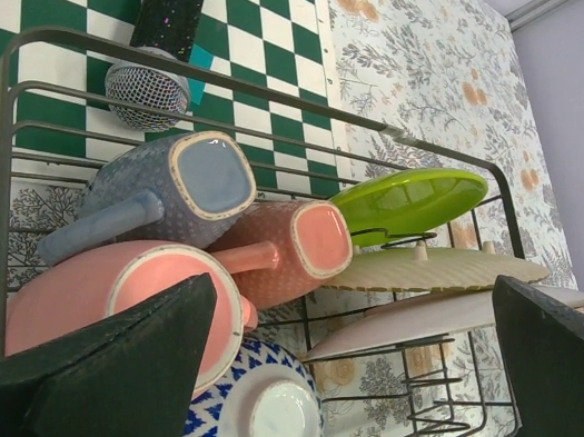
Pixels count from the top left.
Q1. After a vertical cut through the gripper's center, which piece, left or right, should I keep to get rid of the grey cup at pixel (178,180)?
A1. right

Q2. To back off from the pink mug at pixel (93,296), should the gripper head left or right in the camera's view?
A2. right

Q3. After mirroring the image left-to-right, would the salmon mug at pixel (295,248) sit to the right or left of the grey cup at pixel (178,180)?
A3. left

